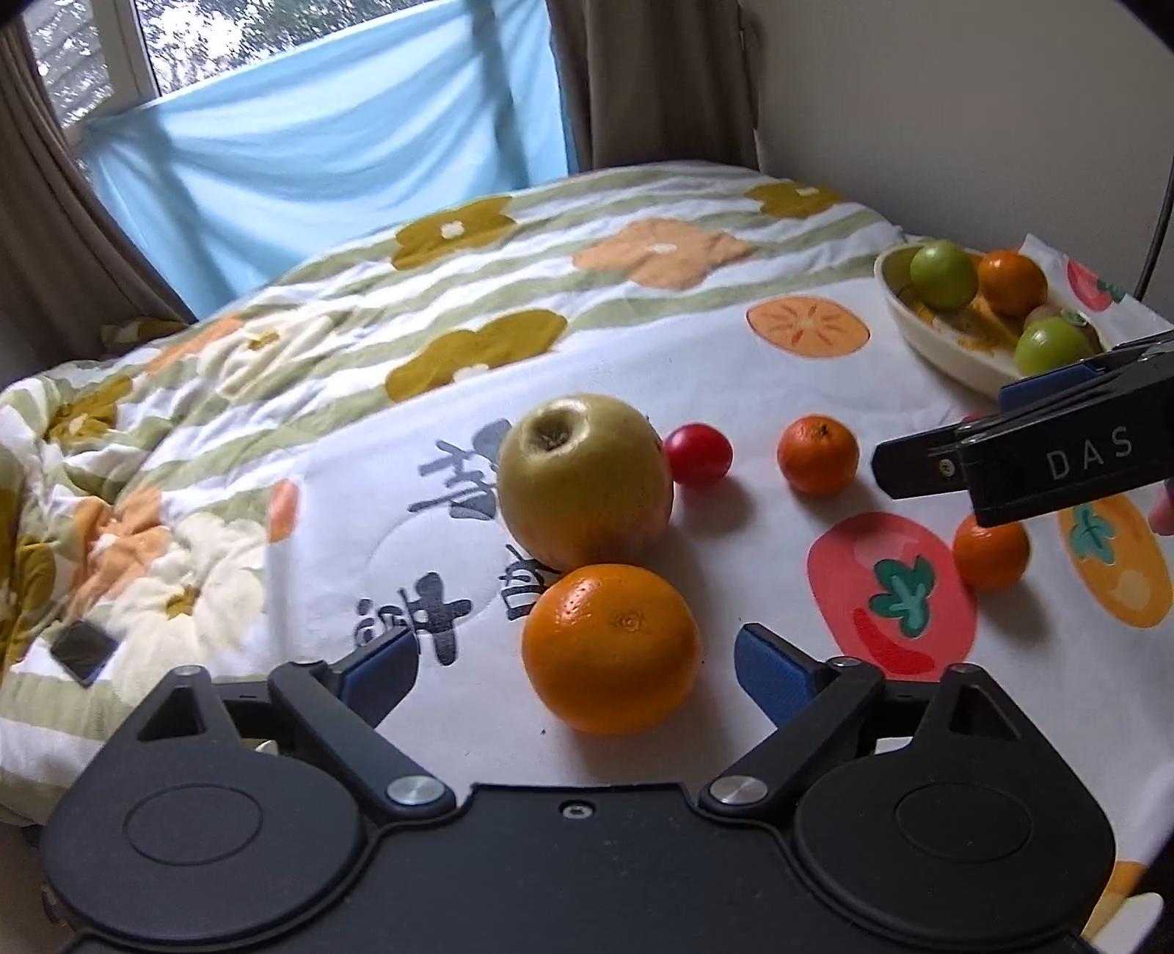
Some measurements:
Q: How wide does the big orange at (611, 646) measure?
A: about 5.7 cm
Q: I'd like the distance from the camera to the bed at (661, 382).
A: about 31.0 cm
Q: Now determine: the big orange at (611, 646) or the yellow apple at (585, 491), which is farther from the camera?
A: the yellow apple
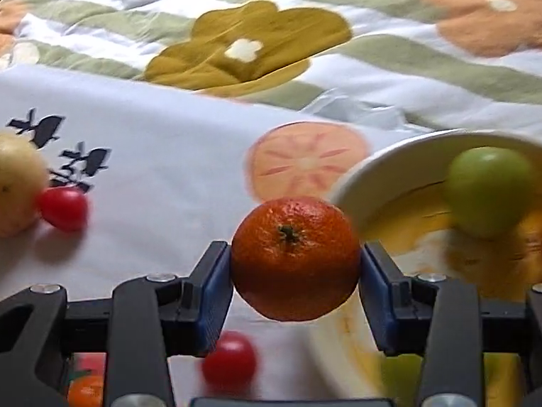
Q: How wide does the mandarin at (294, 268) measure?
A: about 3.2 cm
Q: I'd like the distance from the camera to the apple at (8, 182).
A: about 30.8 cm
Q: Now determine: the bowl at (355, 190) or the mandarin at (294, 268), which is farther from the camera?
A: the bowl
